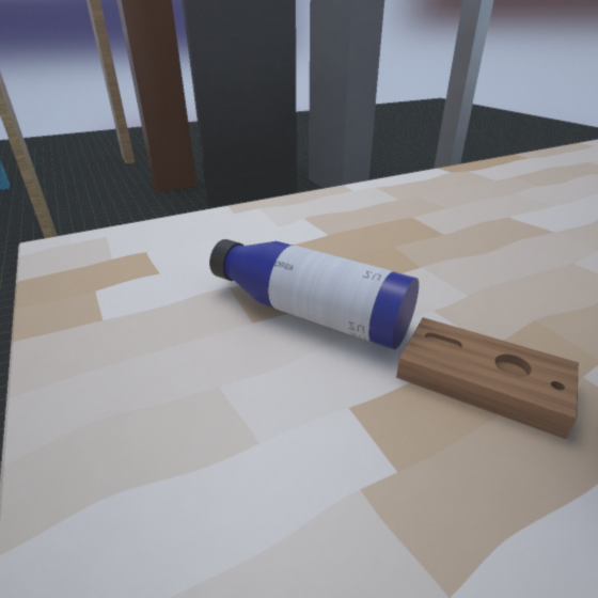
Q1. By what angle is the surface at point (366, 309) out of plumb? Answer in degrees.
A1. Approximately 25°

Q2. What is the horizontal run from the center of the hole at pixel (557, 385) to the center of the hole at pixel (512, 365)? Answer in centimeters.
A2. Approximately 2.3 centimeters

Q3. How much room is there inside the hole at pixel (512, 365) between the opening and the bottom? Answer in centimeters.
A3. Approximately 0.6 centimeters

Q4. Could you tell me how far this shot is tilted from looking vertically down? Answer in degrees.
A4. Approximately 57°

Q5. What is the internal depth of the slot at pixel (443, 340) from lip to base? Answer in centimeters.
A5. Approximately 0.3 centimeters

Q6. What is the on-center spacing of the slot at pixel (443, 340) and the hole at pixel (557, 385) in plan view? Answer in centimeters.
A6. Approximately 6.2 centimeters

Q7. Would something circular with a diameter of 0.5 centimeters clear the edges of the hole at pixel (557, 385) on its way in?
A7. Yes

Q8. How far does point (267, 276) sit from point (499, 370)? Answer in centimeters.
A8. Approximately 15.0 centimeters

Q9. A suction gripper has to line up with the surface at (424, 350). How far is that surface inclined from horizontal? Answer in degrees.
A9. Approximately 0°

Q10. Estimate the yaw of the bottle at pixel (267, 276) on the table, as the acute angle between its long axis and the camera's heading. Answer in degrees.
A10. Approximately 59°

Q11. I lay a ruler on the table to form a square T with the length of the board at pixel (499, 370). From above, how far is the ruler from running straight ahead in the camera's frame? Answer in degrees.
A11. Approximately 30°

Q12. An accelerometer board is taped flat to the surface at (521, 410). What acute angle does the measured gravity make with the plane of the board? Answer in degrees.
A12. Approximately 0°

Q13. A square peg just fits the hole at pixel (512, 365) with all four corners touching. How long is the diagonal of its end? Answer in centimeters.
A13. Approximately 1.9 centimeters

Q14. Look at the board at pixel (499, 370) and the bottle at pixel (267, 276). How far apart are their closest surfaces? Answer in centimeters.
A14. Approximately 0.7 centimeters

